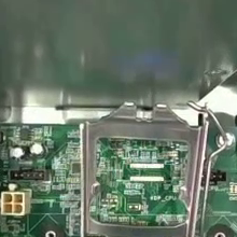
[INFO] relative depth the spot at [92, 134] wrt the spot at [126, 60]: 53 mm
[INFO] the spot at [6, 199] z distance from camera: 178 mm
[INFO] the spot at [94, 75] vs the spot at [36, 213] closest: The spot at [94, 75]
[INFO] distance between the spot at [154, 229] and the spot at [92, 134]: 52 mm
[INFO] 3D distance between the spot at [6, 199] and the spot at [50, 181]: 21 mm
[INFO] the spot at [36, 213]–the spot at [126, 60] distance: 100 mm
[INFO] the spot at [50, 181] depth: 187 mm
[INFO] sensor-to-spot at [154, 229] distance: 183 mm
